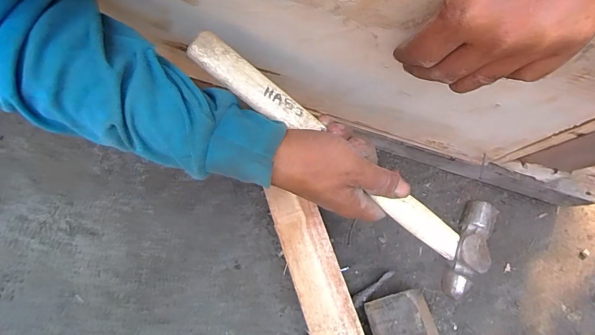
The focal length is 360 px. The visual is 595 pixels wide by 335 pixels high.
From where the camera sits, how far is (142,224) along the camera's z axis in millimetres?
496

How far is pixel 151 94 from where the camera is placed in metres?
0.254

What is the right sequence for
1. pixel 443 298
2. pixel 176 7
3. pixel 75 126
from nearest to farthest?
pixel 75 126
pixel 176 7
pixel 443 298

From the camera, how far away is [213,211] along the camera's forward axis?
499mm

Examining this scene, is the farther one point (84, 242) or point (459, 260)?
point (84, 242)

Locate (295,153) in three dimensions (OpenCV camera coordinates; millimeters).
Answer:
(-1, -10, 265)

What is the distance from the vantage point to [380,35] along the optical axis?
0.255 m

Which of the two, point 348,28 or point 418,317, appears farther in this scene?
point 418,317

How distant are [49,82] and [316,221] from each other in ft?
0.992

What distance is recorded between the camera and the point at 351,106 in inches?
15.31

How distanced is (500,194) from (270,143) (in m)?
0.384

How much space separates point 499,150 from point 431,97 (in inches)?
4.74

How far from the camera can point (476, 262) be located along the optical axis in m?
0.318

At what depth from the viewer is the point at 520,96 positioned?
0.272 metres

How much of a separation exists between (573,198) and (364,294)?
11.00 inches

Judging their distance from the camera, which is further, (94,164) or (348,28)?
(94,164)

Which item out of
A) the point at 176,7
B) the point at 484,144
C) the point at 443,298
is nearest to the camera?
the point at 176,7

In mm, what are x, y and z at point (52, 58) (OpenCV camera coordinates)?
(-163, -72, 237)

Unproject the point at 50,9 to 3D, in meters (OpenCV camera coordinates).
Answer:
(-0.169, -0.108, 0.244)

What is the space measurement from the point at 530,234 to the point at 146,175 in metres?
0.537

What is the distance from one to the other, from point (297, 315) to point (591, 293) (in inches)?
15.28

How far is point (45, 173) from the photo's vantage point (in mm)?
512

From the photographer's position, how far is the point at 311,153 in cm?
26.7
